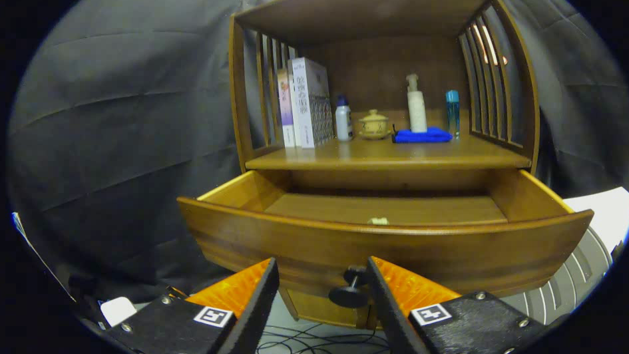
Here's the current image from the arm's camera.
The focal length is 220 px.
Operator: What depth would a depth sensor at the camera report for the surface at <467, 118>? Tell me briefly.
Robot: 50.7 cm from the camera.
Operator: What depth would a depth sensor at the camera report for the small white bottle near <344, 118>? Tell me briefly.
Robot: 51.9 cm from the camera.
Operator: What depth would a depth sensor at the camera report for the blue cloth near <427, 136>? Tell me briefly.
Robot: 43.5 cm from the camera.
Operator: What depth would a depth sensor at the camera report for the countertop stand boxed books near <309, 102>? Tell me briefly.
Robot: 46.3 cm from the camera.
Operator: What depth would a depth sensor at the camera report for the lidded ceramic pot near <374, 123>? Tell me briefly.
Robot: 50.4 cm from the camera.
Operator: What depth would a depth sensor at the camera report for the slim blue bottle near <452, 112>? Tell me briefly.
Robot: 45.1 cm from the camera.
Operator: Give me the range from the camera to the pump bottle near <417, 104>. Tell me briefly.
Robot: The camera is 48.7 cm from the pump bottle near <417, 104>.
